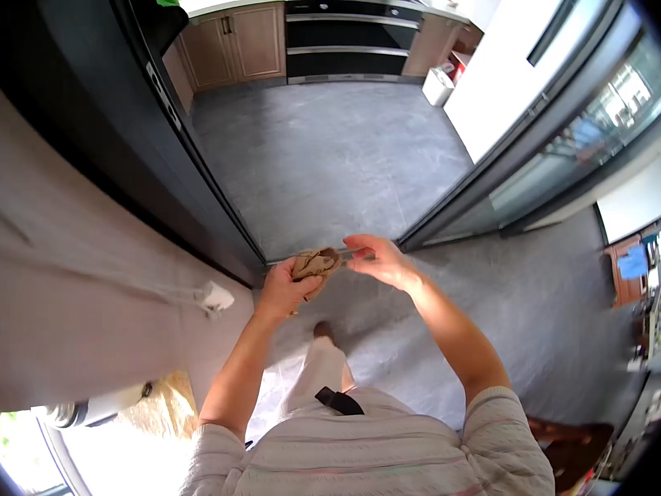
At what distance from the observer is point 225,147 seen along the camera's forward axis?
1.374 meters

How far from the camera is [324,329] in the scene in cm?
116.2

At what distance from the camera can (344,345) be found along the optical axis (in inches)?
45.45

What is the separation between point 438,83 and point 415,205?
38.88 inches

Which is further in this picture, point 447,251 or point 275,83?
point 275,83

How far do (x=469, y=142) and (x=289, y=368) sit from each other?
170.0 centimetres

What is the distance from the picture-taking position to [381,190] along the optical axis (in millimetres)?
1388

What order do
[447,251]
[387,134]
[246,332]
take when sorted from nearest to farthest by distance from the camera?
[246,332] < [447,251] < [387,134]

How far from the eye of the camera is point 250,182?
1.346 metres

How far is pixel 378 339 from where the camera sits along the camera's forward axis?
1.208m

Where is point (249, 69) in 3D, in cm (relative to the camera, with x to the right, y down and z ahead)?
(-51.1, -115.7, 129.5)

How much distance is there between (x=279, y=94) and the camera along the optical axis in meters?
1.467

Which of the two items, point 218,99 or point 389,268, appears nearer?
point 389,268

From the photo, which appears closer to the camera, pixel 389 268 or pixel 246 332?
pixel 246 332

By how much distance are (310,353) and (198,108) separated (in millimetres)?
1638

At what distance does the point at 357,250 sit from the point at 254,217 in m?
0.941

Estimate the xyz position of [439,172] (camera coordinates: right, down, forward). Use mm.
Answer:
(677, -458, 1422)

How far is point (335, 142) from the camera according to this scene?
1.441 metres

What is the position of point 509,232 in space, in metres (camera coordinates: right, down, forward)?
(1.152, -0.087, 1.343)

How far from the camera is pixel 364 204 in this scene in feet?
4.440

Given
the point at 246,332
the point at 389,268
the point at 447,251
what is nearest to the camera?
the point at 246,332

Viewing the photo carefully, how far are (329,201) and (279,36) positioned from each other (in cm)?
108.3

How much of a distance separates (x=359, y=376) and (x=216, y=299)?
83.2 cm
